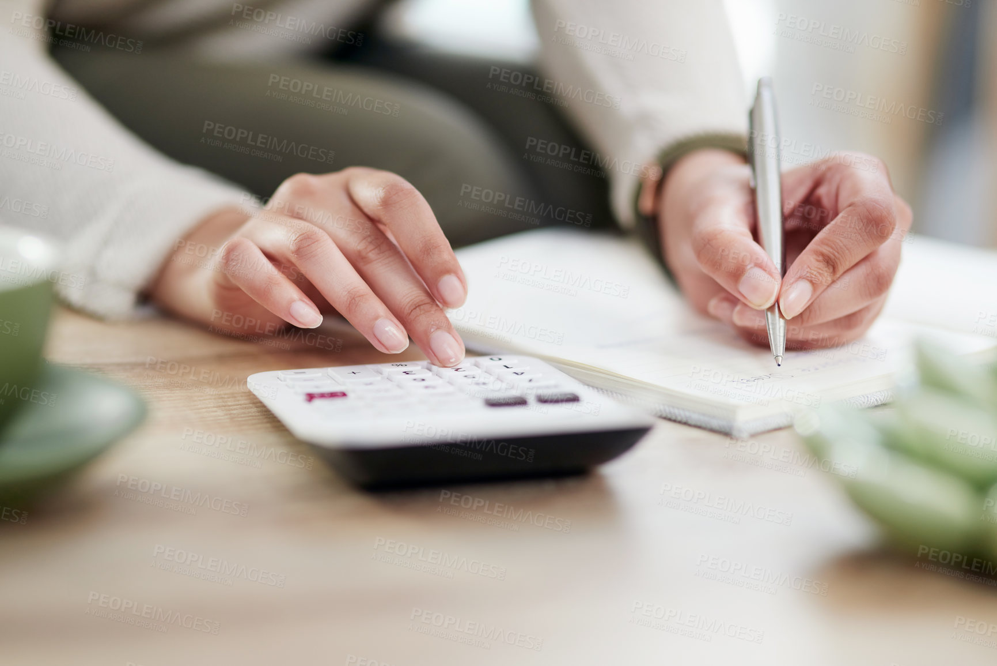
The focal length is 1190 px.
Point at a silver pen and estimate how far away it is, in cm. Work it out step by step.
Location: (768, 198)
Endpoints: (762, 78), (780, 364)
Size in pixels = √((780 - 762)² + (364 - 78)²) = 287 px
Physical size ≈ 13.0 cm
Depth = focal length × physical size / size in pixels = 1190 × 13.0 / 287 = 53.9 cm
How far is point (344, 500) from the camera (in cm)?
38.9
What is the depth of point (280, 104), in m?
0.724
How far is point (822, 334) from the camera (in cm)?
53.1
